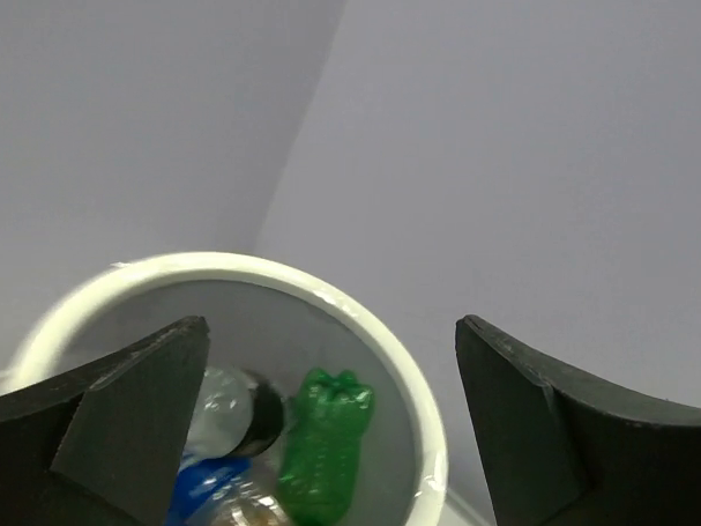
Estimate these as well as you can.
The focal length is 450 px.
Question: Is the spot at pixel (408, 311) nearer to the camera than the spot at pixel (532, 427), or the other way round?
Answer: The spot at pixel (532, 427)

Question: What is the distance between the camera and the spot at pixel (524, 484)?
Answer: About 9.3 cm

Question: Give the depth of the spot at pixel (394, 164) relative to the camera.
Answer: About 56.1 cm

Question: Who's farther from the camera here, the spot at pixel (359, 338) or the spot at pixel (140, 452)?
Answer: The spot at pixel (359, 338)

